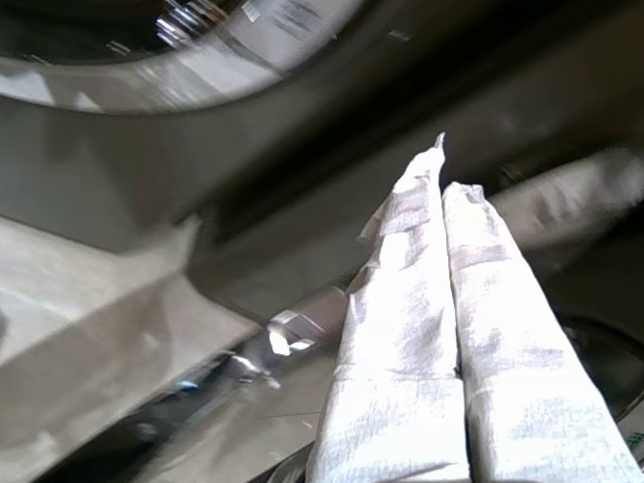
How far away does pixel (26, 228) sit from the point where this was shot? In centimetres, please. Approximately 82.2 centimetres.
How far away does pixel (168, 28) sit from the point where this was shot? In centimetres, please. Approximately 47.5 centimetres.
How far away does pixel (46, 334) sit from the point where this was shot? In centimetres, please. Approximately 86.7 centimetres.
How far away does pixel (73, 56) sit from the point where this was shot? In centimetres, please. Approximately 51.2 centimetres.
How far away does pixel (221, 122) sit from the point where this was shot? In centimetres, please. Approximately 59.2 centimetres.
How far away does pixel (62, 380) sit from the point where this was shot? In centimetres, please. Approximately 86.2 centimetres.
